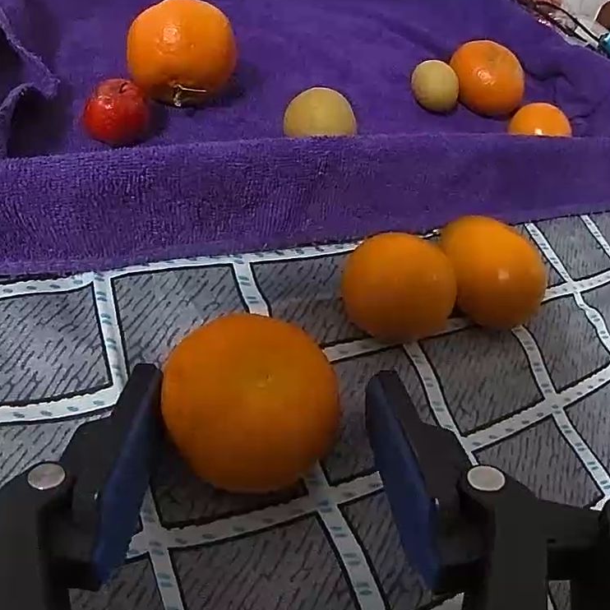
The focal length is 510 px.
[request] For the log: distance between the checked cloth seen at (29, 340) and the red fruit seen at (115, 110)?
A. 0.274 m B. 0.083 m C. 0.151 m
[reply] B. 0.083 m
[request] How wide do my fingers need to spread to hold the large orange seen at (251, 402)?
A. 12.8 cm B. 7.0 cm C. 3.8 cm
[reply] C. 3.8 cm
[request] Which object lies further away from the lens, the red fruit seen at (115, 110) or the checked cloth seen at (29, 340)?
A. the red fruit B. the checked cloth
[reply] A. the red fruit
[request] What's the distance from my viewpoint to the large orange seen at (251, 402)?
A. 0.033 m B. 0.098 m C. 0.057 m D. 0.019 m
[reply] B. 0.098 m
